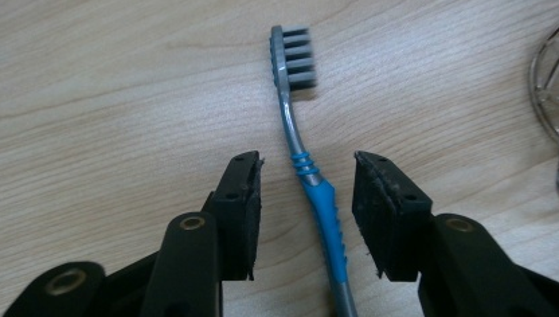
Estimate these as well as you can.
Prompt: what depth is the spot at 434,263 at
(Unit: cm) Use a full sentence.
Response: The spot at 434,263 is at a depth of 6.3 centimetres.

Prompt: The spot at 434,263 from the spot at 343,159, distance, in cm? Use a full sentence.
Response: A string stretched from the spot at 434,263 to the spot at 343,159 would measure 6.5 centimetres.

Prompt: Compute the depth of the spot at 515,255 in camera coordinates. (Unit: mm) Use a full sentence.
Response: The range from the camera to the spot at 515,255 is 113 millimetres.

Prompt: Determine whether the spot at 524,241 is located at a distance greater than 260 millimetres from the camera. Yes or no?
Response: no

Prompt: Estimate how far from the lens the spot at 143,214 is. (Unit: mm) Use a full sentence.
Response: Looking through the camera, the spot at 143,214 is about 128 millimetres away.

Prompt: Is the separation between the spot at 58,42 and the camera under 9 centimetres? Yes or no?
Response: no

